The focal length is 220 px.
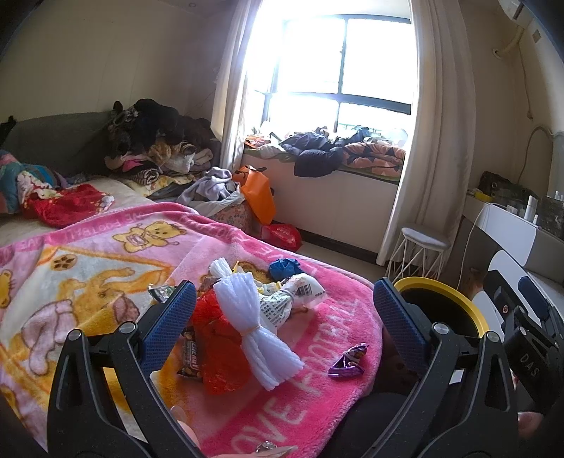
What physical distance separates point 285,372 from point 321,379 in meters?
0.057

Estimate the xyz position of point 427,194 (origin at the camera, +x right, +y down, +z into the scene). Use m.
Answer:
(0.953, -0.196, 1.187)

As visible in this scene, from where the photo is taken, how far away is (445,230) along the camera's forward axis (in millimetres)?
1171

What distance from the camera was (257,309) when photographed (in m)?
0.242

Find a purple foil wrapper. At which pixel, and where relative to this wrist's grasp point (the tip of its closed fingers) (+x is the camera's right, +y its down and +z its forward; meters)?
[347, 361], offset (0.093, 0.159, 0.122)

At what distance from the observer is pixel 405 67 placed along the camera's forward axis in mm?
1554

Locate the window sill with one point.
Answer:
[370, 174]

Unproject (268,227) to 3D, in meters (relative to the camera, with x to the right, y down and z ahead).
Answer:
(-0.102, 0.022, 1.653)

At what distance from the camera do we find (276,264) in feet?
1.482

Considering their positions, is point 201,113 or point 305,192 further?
point 201,113

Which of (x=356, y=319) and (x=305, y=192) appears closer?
(x=356, y=319)

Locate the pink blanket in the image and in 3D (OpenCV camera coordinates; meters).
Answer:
[317, 356], at (0.051, 0.188, 0.265)

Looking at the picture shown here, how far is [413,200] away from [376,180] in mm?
321

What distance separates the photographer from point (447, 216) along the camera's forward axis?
1.144 metres

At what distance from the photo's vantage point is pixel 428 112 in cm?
99.2

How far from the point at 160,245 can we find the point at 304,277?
1.257 feet

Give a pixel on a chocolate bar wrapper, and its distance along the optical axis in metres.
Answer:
[190,359], 0.207 metres

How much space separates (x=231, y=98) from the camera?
1.663 metres

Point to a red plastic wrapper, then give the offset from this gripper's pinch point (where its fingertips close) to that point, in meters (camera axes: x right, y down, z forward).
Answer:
(219, 352), offset (-0.073, 0.115, 0.084)

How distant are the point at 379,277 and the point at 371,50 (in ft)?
7.598

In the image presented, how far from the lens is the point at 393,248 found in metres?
1.262

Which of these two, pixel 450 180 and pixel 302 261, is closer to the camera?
pixel 302 261

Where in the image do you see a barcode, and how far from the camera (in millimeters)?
(300,292), 335 millimeters
